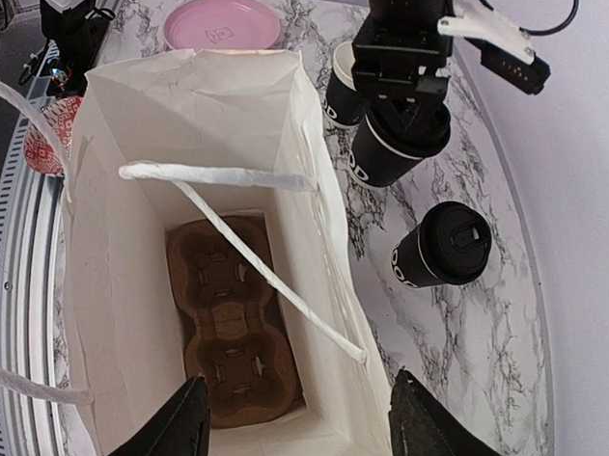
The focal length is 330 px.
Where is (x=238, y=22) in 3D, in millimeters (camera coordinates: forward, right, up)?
(508, -115, 366)

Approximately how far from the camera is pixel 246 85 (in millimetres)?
154

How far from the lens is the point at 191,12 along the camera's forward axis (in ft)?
1.615

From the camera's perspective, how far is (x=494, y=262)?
0.460 m

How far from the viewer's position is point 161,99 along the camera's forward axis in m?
0.148

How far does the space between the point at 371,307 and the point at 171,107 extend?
0.326 m

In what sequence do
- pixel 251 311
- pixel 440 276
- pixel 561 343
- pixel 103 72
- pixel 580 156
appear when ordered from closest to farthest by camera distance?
pixel 103 72
pixel 440 276
pixel 251 311
pixel 580 156
pixel 561 343

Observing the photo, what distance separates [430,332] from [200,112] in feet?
1.247

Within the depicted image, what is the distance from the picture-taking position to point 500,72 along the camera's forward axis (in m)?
0.194

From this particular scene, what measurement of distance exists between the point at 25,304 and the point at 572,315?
2.608ft

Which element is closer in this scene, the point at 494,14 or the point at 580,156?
the point at 494,14

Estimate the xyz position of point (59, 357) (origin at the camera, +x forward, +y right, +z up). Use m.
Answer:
(0.295, -0.285, -0.152)

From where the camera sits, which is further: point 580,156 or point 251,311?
point 580,156

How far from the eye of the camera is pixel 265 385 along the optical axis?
1.116 ft

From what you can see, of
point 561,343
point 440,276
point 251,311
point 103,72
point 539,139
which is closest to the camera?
point 103,72

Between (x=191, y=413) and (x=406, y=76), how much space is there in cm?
22.3

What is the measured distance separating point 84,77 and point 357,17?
530mm

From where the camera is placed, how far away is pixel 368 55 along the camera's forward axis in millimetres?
201

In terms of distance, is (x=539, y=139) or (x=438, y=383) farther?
(x=539, y=139)

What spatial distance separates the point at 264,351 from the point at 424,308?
0.693ft

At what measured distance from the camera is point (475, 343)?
409 millimetres

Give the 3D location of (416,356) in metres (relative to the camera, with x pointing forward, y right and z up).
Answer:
(0.387, 0.143, -0.163)

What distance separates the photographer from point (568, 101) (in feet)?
1.314
